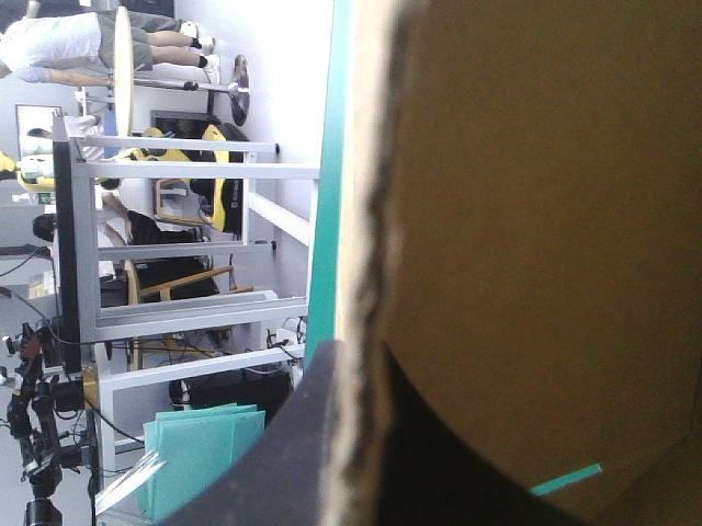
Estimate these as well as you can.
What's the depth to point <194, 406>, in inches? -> Approx. 98.9 inches
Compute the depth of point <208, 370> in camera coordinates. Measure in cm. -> Approx. 230.6 centimetres
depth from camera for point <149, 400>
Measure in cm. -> Approx. 252.1 centimetres
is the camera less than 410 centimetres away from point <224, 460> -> Yep
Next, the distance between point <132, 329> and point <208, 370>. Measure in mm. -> Approx. 370 millimetres
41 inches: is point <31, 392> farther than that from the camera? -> Yep
